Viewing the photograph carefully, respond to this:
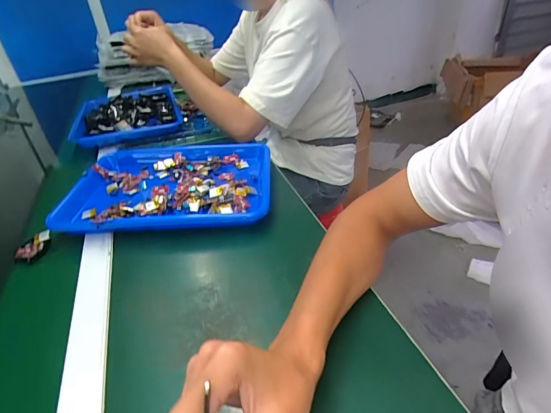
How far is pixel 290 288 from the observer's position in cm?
43.7

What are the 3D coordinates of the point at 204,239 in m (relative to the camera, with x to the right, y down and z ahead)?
(-0.107, 0.050, 0.536)

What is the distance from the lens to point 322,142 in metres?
0.949

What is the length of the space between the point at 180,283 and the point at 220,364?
23.8 cm

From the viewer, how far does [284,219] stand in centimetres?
54.8

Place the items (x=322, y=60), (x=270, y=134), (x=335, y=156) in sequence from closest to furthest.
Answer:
1. (x=322, y=60)
2. (x=335, y=156)
3. (x=270, y=134)

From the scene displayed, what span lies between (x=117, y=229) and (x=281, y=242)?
0.245 meters

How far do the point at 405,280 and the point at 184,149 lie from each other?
940mm

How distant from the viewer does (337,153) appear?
3.113ft

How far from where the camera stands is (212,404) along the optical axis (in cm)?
21.8

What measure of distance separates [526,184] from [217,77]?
949 millimetres

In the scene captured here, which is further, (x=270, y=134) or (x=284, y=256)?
(x=270, y=134)

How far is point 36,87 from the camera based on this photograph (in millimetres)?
1624

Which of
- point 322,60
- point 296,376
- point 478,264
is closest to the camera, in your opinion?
point 296,376

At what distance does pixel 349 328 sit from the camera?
372mm

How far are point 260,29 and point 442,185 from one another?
2.307ft

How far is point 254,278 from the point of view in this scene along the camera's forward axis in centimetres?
45.6

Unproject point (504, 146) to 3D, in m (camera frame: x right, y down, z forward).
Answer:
(0.175, -0.046, 0.273)

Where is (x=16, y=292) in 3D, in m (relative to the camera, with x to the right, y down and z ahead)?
(-0.345, 0.114, 0.474)

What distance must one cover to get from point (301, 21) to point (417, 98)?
86.42 inches

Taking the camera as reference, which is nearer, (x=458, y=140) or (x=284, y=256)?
(x=458, y=140)

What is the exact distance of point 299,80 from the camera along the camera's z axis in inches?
29.35

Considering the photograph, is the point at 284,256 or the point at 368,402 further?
the point at 284,256
